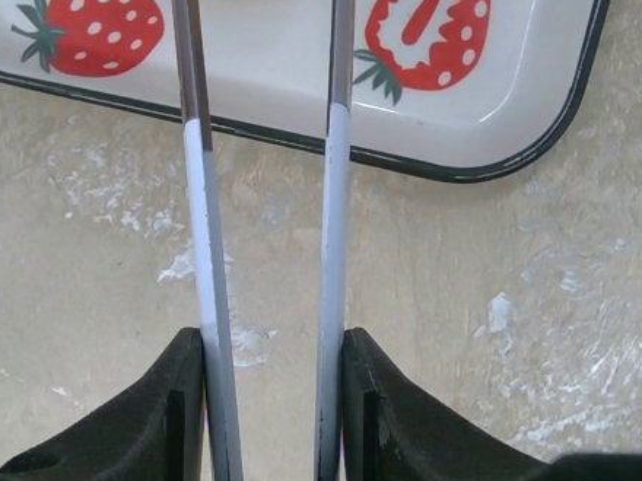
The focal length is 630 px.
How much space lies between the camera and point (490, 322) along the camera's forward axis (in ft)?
0.851

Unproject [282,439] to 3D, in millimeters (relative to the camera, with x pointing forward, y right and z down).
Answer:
(266, -17, 85)

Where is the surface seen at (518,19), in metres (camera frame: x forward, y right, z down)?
(0.252, 0.076, -0.085)

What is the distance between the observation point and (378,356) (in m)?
0.124

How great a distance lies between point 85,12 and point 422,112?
14.5 cm

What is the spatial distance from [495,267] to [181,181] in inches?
5.28

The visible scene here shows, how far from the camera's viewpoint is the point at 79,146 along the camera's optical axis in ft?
0.876

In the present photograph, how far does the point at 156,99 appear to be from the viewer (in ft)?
0.819

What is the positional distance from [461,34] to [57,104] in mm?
170

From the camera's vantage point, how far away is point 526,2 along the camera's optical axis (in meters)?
0.252

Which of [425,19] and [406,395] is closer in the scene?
[406,395]

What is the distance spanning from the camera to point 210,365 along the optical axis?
0.431ft

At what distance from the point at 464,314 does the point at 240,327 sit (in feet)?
0.306

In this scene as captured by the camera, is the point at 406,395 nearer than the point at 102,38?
Yes

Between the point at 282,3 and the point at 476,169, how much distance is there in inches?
4.02

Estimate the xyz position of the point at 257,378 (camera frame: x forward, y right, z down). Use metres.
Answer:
(0.266, -0.027, 0.059)

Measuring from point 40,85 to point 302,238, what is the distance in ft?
0.400

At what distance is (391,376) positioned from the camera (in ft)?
0.366

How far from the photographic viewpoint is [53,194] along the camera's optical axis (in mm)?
268

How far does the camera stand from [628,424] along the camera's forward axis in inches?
10.13

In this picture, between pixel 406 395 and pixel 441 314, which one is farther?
pixel 441 314
